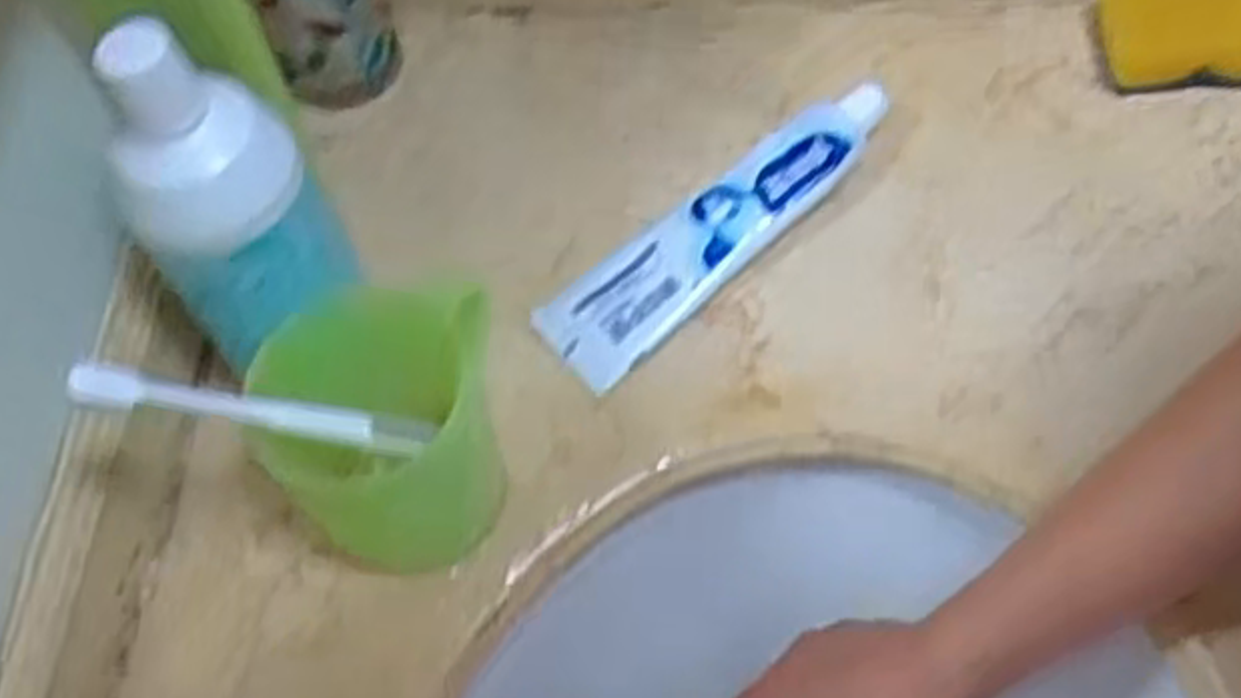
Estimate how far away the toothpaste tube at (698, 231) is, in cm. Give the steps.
Edge pixels: (562, 364), (878, 81)
Actual size ≈ 19.6 cm
Size in the image = √((878 - 562)² + (364 - 81)²) = 424 px
Focal length ≈ 1390 px
Depth = focal length · actual size / size in the image = 1390 · 19.6 / 424 = 64.3 cm
